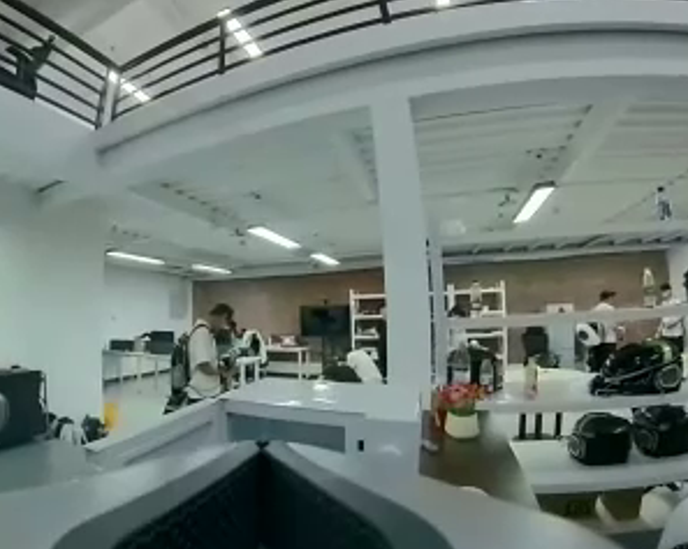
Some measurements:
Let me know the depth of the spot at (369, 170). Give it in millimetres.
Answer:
3099
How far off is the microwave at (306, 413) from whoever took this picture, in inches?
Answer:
25.6
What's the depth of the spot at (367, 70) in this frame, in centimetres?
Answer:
180.4
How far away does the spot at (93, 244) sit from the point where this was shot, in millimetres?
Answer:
3455
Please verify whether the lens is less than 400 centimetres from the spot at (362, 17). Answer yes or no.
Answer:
Yes
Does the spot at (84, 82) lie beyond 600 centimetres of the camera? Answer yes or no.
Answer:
No
